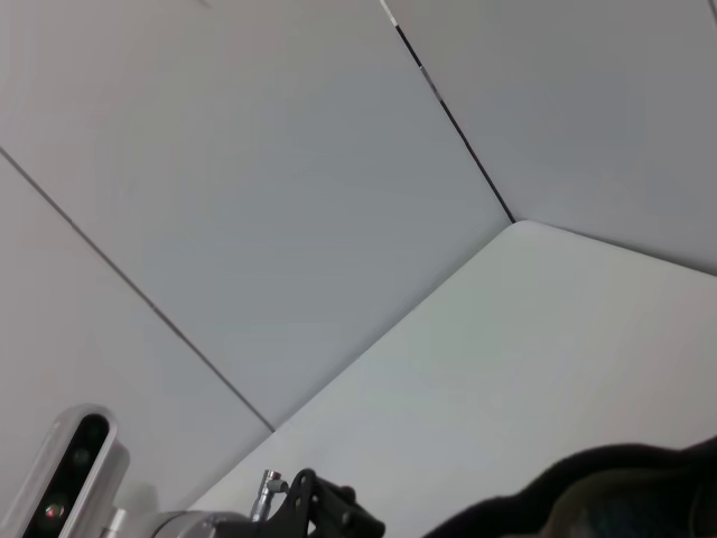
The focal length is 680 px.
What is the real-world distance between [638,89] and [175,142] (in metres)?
0.426

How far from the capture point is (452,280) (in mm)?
824

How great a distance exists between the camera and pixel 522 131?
68.1cm

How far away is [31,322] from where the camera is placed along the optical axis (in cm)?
67.3

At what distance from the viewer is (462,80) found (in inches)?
27.64

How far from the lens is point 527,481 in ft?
1.749

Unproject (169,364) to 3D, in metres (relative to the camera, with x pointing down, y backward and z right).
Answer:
(0.101, -0.735, -0.212)

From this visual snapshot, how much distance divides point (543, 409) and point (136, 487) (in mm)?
460

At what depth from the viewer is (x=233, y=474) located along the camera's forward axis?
2.555ft

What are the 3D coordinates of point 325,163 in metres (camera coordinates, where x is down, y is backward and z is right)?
(-0.118, -0.739, -0.044)

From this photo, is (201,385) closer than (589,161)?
No

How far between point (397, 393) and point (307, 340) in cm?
13.4

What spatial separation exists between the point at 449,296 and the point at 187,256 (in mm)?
302

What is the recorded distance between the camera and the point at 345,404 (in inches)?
29.73

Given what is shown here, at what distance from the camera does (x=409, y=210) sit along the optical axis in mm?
792

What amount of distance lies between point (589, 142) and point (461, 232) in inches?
9.73

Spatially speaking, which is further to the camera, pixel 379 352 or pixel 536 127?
pixel 379 352

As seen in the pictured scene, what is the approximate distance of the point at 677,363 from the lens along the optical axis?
535mm

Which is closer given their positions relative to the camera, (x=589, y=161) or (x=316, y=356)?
(x=589, y=161)

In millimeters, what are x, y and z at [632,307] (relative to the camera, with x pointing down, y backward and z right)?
(33, -611, 238)

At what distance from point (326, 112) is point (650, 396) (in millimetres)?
422
